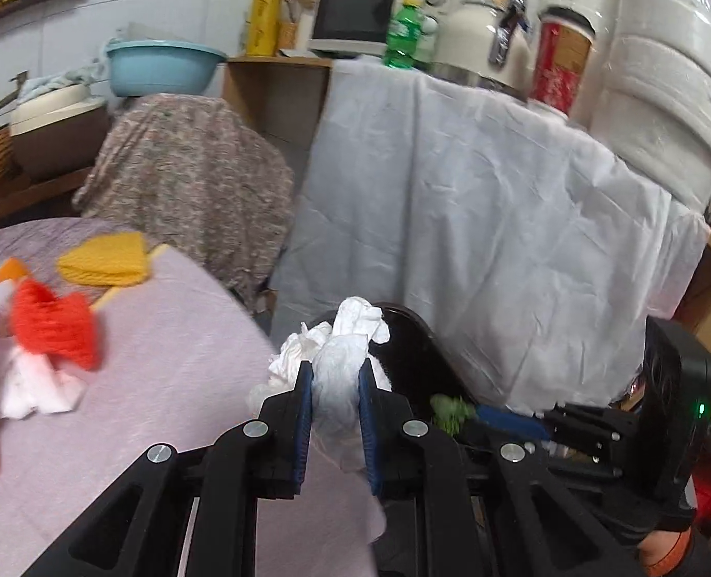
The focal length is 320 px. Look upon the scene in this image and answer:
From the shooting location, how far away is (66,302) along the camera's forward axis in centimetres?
15.1

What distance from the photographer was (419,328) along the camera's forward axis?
504mm

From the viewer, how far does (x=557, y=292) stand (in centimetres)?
35.9

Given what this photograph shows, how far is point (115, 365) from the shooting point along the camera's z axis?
7.15 inches

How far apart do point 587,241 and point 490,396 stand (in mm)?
271

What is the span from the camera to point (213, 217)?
74.0 cm

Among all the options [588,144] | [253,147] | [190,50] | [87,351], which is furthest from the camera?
[253,147]

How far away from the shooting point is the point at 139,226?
610 mm

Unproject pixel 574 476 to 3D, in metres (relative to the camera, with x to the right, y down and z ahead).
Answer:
(0.112, 0.094, 0.110)

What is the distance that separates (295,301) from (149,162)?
0.494m

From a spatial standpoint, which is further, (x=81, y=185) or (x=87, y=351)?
(x=81, y=185)

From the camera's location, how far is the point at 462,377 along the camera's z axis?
0.436 metres

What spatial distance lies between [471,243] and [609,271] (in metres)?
0.208

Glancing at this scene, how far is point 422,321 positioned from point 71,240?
20.62 inches

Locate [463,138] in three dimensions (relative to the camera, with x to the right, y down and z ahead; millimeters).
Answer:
(163, -222, 416)

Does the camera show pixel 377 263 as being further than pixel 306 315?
No

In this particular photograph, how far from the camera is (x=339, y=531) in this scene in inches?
5.54

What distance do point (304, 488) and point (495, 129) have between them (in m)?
0.472

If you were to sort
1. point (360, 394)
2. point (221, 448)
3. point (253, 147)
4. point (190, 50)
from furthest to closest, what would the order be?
1. point (253, 147)
2. point (190, 50)
3. point (360, 394)
4. point (221, 448)

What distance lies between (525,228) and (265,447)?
16.33 inches

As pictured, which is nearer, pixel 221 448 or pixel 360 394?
pixel 221 448

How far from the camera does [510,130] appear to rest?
0.368m

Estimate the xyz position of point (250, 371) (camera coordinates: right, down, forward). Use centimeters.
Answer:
(-7.4, 5.9, 21.2)
